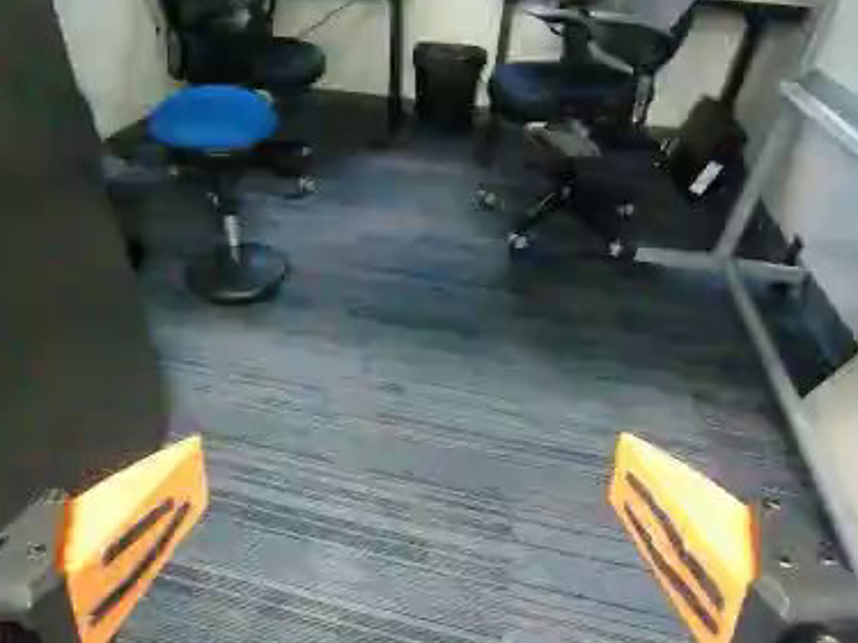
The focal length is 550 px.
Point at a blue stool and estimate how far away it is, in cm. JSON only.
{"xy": [209, 129], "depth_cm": 137.1}
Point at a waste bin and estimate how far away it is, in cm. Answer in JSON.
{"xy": [450, 67], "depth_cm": 280.5}
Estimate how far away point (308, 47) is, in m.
2.220
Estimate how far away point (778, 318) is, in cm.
177.1
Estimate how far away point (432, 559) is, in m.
1.085
